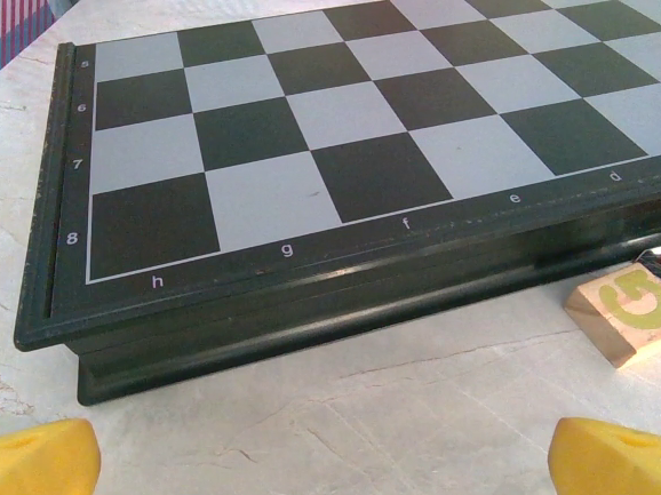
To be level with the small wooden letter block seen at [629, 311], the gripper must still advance 6.5 centimetres.
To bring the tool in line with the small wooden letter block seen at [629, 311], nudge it right.
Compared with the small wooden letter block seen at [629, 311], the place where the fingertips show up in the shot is lower.
